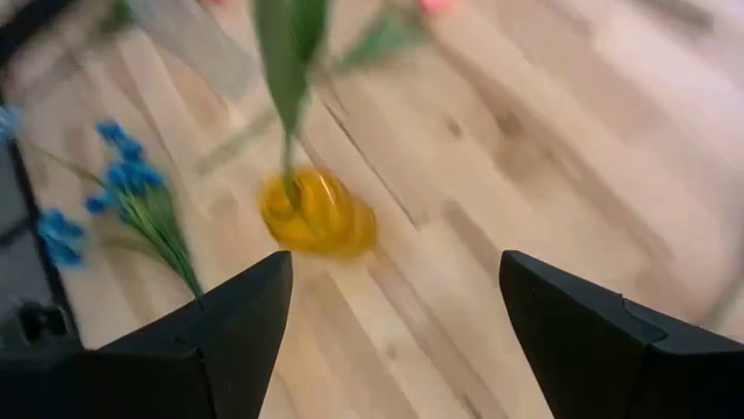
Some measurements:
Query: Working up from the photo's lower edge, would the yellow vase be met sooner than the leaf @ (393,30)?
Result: Yes.
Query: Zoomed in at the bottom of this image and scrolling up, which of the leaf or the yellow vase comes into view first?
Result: The yellow vase.
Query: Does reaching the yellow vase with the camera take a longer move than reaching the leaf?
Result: No.
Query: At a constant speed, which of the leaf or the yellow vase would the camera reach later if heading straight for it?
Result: The leaf.
